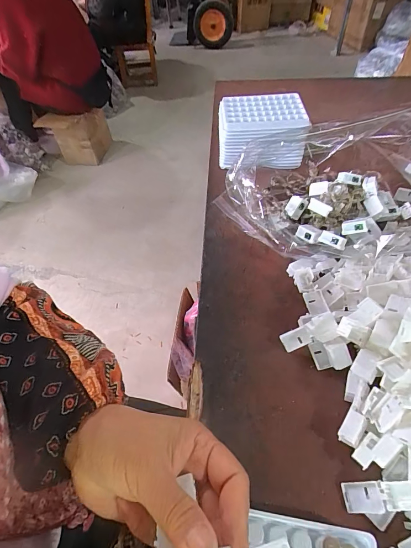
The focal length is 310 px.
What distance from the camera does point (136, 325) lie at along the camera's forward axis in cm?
117.0

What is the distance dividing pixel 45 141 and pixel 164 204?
89.0 cm

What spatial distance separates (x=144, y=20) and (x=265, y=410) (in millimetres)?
2457

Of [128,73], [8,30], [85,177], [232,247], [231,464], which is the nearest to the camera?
[231,464]

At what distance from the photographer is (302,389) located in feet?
0.97

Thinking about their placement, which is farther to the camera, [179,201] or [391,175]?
[179,201]

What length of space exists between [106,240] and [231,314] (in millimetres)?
1201

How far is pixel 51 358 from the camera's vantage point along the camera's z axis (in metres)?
0.26

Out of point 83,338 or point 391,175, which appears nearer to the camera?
point 83,338

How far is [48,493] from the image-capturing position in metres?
0.29

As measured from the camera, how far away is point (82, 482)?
20.2 centimetres

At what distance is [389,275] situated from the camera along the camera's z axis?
12.30 inches

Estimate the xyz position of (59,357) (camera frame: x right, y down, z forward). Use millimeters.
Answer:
(-119, 69, 256)

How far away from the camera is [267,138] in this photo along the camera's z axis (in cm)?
46.1

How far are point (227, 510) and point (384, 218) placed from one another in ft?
1.20

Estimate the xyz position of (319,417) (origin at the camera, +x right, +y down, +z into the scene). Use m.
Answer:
(0.102, 0.129, 0.281)

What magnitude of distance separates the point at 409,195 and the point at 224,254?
0.905 feet

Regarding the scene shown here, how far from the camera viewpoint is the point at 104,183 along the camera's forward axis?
167.4 centimetres

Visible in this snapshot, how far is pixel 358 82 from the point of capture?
2.154ft

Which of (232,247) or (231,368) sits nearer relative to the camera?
(231,368)

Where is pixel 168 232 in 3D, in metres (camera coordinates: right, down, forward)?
(-0.174, -0.198, 1.480)

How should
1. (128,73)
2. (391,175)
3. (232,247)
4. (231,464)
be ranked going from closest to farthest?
(231,464)
(232,247)
(391,175)
(128,73)

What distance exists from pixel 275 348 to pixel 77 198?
1509 millimetres
